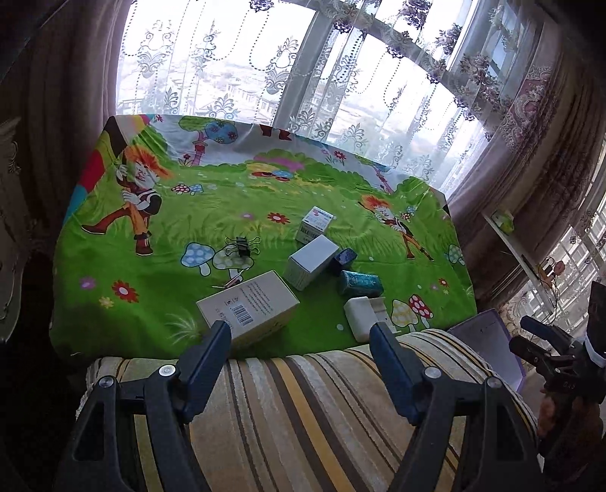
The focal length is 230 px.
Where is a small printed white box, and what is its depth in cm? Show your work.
Location: (314, 224)
Opposite edges: (301, 220), (324, 233)
Apparent span = √((324 - 301)² + (233 - 220)²) = 26 px
Physical span ≈ 4.1 cm
Distance = focal length × physical span / apparent span = 230 × 4.1 / 26 = 36.3 cm
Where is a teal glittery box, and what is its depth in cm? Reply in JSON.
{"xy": [354, 284], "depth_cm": 32.9}
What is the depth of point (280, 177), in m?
0.56
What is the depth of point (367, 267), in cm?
41.3
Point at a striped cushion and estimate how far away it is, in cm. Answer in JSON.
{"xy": [314, 421], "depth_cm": 14.1}
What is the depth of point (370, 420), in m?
0.14
